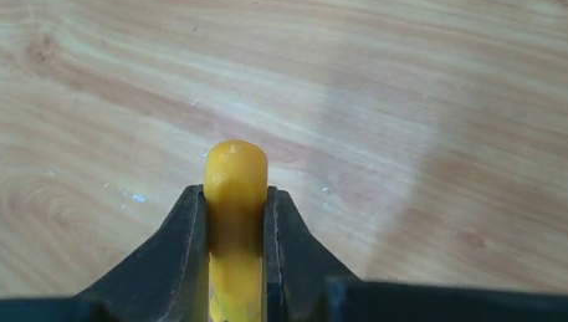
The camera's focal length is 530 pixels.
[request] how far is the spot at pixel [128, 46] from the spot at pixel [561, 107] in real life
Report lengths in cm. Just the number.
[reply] 21.5
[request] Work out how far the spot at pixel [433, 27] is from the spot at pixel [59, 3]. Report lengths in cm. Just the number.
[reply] 23.2
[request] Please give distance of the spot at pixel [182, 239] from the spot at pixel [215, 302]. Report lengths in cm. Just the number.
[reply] 4.3
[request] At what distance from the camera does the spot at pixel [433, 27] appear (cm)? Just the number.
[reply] 21.5
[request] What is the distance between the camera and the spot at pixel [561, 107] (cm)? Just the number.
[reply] 19.6
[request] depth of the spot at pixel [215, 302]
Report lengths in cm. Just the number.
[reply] 14.0
